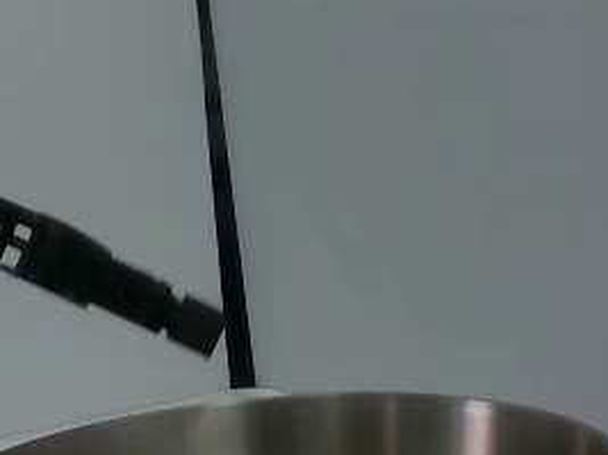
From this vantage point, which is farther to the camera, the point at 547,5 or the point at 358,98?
the point at 358,98

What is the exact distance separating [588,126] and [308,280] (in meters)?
0.273

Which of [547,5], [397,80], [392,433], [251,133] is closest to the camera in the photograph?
[392,433]

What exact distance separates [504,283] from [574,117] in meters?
0.108

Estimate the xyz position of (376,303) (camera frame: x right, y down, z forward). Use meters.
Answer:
(0.045, 0.048, 0.864)

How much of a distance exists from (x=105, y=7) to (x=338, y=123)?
0.187 meters

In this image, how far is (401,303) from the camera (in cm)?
84.4

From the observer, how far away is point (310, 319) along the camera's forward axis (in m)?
0.926

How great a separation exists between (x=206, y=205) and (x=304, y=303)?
0.107 metres

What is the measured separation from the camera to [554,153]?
719 mm

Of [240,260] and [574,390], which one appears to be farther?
[240,260]

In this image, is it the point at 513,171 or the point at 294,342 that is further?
the point at 294,342

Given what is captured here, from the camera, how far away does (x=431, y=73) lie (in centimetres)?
78.7

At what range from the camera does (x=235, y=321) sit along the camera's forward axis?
0.995 metres

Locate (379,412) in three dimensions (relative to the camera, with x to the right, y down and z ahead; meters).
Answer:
(0.027, 0.067, 0.498)

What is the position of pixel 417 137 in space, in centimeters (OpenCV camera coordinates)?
(6.5, -5.1, 80.5)

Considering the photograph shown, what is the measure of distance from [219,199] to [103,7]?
15.7 centimetres

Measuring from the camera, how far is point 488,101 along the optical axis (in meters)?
0.752

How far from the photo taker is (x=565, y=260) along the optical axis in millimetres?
725

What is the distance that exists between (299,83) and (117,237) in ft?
0.551

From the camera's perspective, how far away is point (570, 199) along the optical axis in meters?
0.715

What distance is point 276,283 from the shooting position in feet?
3.120

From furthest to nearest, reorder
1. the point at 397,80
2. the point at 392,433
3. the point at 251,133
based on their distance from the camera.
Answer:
the point at 251,133 > the point at 397,80 > the point at 392,433
